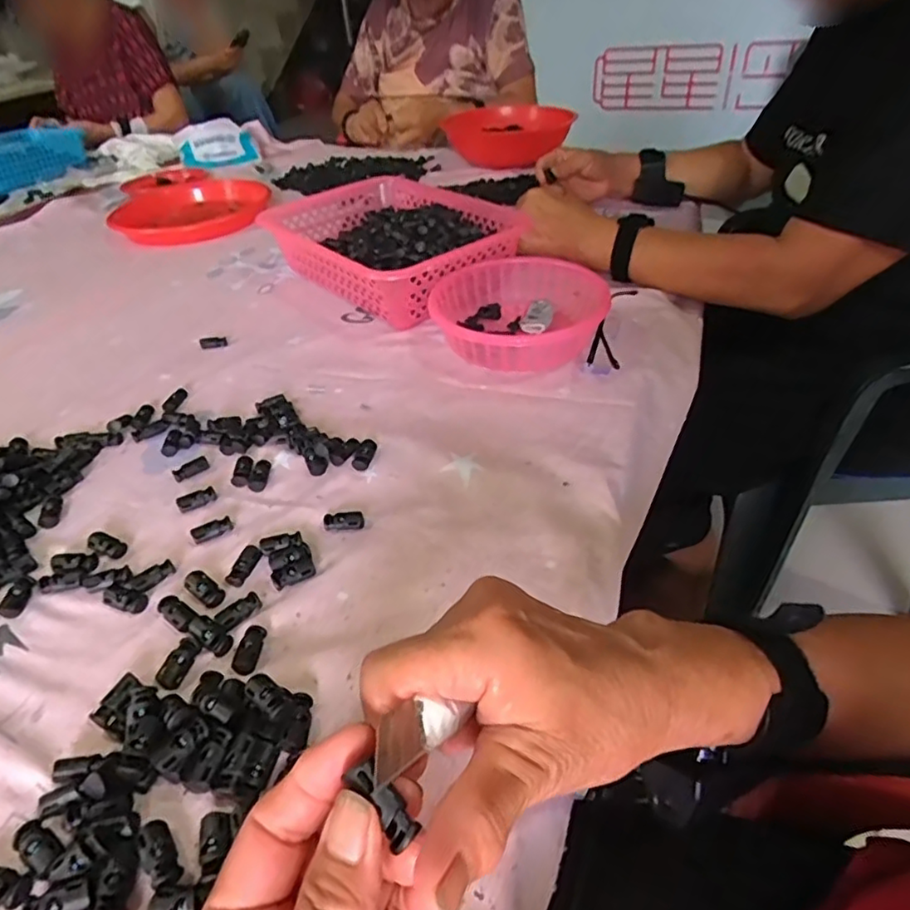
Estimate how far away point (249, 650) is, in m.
0.338
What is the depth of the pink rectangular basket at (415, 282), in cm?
72.5
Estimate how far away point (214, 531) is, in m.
0.420
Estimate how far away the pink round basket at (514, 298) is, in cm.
59.7
